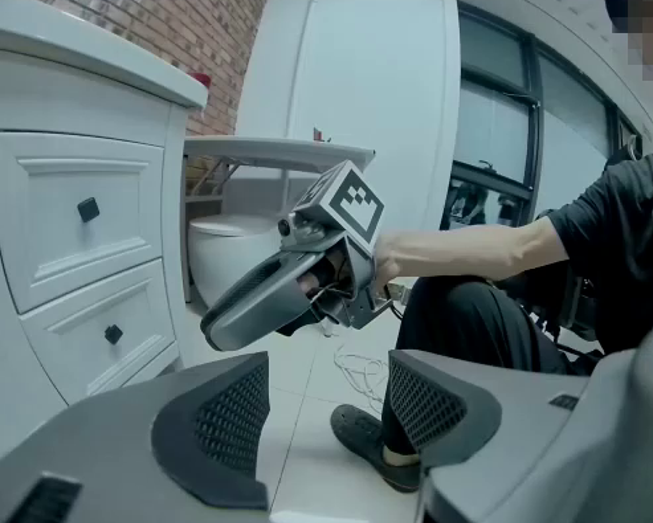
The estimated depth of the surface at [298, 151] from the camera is 58 cm.
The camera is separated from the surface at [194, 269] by 73 cm.
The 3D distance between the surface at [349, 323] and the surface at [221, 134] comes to 132 cm.
